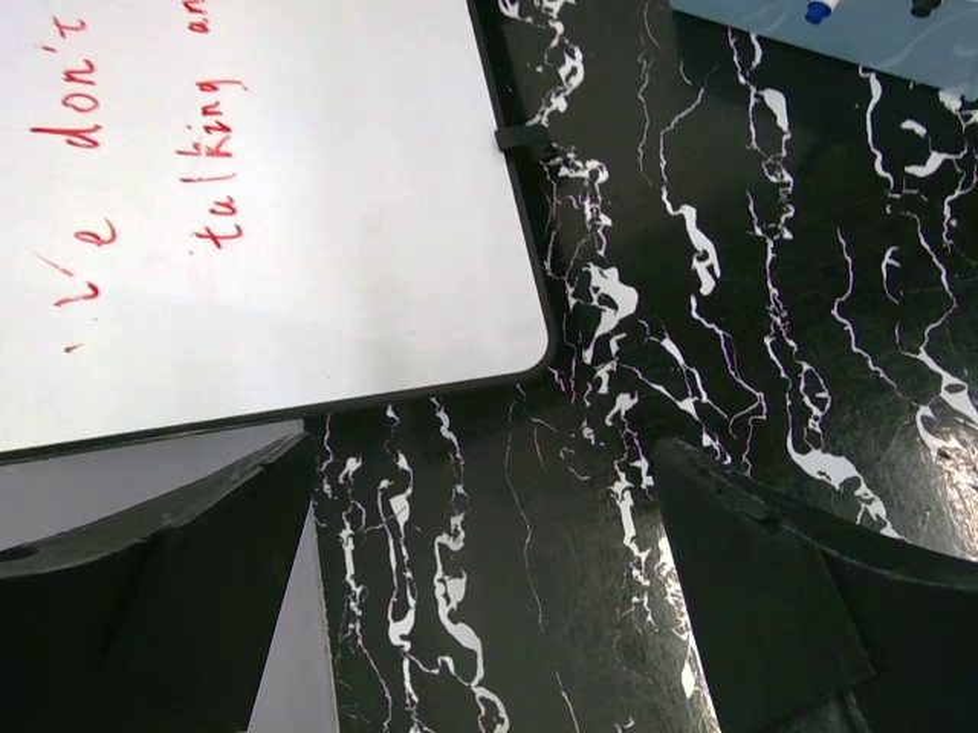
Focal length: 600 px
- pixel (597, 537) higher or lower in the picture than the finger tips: lower
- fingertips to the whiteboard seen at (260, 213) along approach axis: 183 mm
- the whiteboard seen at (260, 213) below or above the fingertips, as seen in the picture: above
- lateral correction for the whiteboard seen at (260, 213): 121 mm to the left
